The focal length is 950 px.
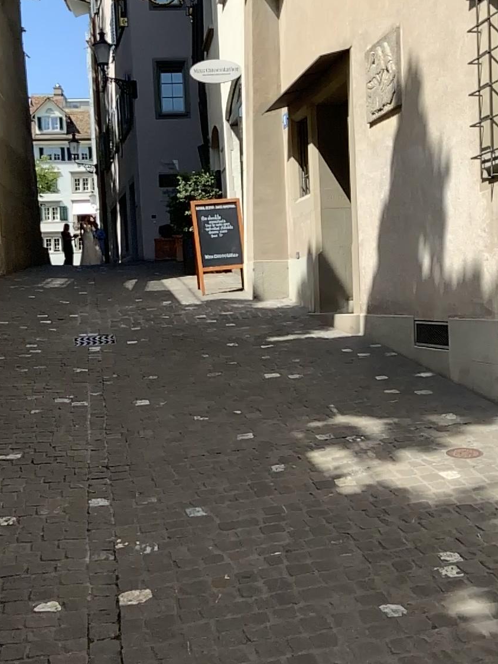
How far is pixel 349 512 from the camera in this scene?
4.06 metres

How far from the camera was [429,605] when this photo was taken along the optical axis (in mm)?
3167

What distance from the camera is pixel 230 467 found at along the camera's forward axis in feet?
15.6

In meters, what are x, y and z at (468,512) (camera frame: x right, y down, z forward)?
(0.93, 0.76, 3.95)

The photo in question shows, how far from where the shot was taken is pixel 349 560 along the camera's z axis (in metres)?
3.57

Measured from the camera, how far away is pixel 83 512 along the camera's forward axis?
420 cm

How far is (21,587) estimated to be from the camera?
346cm

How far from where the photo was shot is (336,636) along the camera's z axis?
3005 millimetres

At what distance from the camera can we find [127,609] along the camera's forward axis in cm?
327

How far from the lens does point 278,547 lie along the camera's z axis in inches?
147
